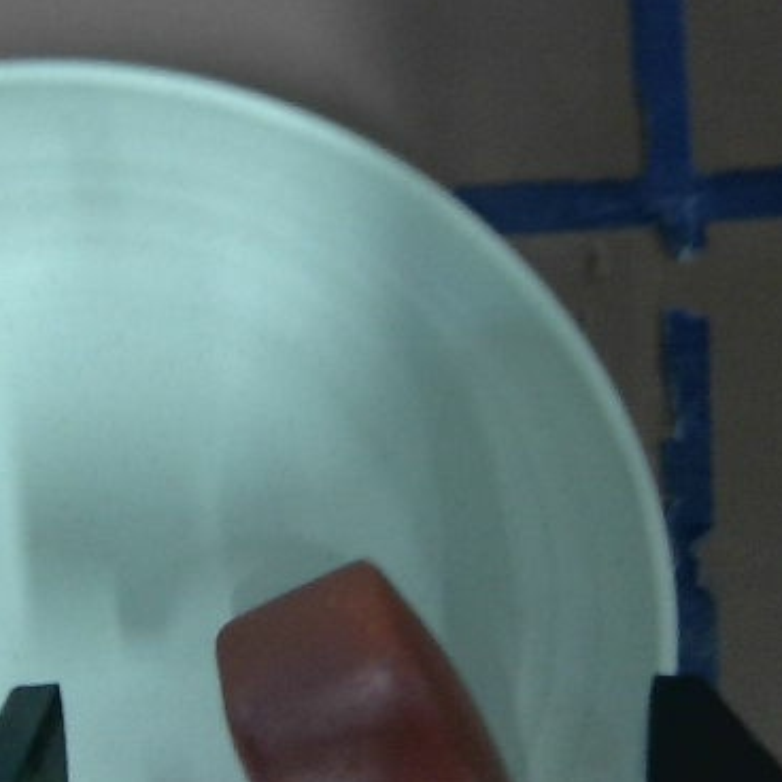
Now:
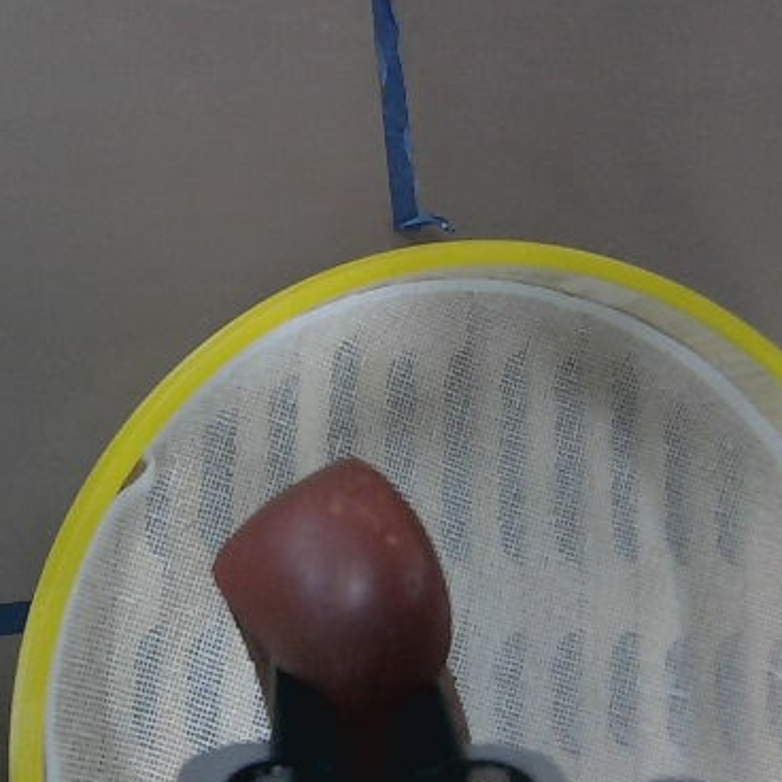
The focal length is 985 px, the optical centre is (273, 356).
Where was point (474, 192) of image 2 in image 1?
out of view
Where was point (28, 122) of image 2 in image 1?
out of view
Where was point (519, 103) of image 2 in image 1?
out of view
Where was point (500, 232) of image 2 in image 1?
out of view
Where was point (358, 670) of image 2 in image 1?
moved
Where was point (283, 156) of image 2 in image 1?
out of view
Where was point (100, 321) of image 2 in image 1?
out of view
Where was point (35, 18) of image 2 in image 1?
out of view
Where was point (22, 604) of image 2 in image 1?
out of view
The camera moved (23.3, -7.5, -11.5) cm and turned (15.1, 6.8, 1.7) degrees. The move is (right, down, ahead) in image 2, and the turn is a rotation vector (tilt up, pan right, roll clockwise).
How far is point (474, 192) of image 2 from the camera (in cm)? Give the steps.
In image 1: out of view, so can't triangulate
Estimated depth: about 36.7 cm
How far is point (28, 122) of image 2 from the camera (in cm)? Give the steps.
In image 1: out of view, so can't triangulate
Estimated depth: about 34.8 cm
